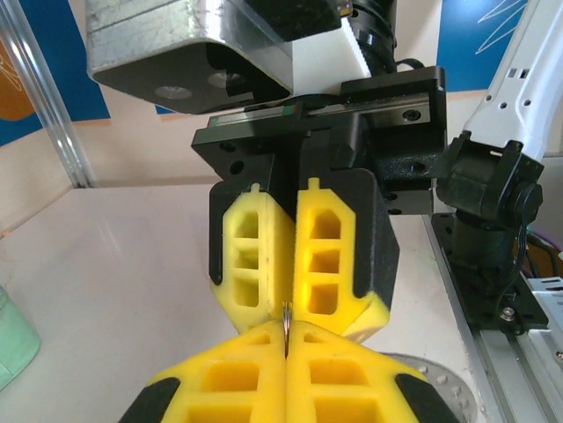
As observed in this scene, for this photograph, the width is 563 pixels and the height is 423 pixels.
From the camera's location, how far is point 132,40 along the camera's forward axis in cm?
7.5

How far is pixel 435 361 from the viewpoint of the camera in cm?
30.9

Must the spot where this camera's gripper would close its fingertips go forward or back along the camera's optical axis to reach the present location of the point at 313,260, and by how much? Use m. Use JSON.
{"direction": "forward", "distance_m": 0.019}

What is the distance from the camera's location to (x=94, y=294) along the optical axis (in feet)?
1.459

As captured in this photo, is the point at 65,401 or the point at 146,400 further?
the point at 65,401

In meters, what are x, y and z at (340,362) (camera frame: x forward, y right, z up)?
(0.072, 0.012, -0.032)

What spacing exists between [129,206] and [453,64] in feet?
2.057

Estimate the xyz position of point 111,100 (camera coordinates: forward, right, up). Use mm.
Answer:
(720, -358, 231)

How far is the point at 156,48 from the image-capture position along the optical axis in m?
0.072

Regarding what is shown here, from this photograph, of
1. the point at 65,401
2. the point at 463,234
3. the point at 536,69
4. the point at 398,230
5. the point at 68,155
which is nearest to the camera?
the point at 536,69

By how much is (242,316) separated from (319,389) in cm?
6.3

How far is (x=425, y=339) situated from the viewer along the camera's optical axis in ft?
1.081

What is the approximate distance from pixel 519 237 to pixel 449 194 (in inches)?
3.60

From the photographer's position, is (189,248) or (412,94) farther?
(189,248)

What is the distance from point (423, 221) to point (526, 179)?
0.187 meters

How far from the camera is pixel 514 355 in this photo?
0.306m

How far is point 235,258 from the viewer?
0.407 ft

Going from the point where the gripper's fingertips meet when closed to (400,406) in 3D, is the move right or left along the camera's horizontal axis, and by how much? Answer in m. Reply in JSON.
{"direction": "right", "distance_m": 0.018}

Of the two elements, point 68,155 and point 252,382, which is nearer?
point 252,382

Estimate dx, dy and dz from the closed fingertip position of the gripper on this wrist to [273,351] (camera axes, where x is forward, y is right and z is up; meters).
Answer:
(-0.019, -0.003, 0.005)

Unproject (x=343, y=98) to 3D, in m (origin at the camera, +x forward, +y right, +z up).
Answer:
(0.122, 0.022, 0.040)

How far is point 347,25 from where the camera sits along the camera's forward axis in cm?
10.9

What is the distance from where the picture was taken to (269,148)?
0.132m

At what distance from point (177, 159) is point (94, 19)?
2.316 feet

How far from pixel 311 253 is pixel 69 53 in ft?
2.587

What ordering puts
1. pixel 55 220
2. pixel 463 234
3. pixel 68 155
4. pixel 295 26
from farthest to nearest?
1. pixel 68 155
2. pixel 55 220
3. pixel 463 234
4. pixel 295 26

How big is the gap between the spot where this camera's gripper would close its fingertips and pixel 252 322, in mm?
28
